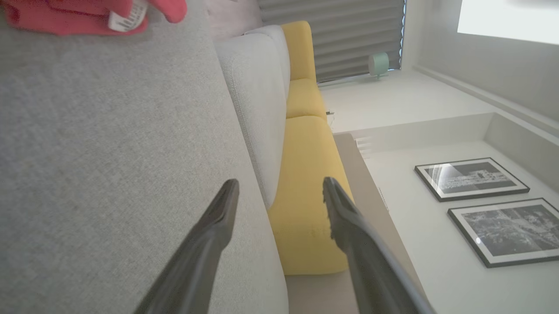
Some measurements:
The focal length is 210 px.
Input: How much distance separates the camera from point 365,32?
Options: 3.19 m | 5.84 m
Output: 3.19 m
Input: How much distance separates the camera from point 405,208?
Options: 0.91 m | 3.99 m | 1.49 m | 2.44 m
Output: 1.49 m
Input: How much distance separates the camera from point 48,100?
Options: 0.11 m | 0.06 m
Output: 0.11 m
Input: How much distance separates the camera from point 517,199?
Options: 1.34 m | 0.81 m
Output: 1.34 m
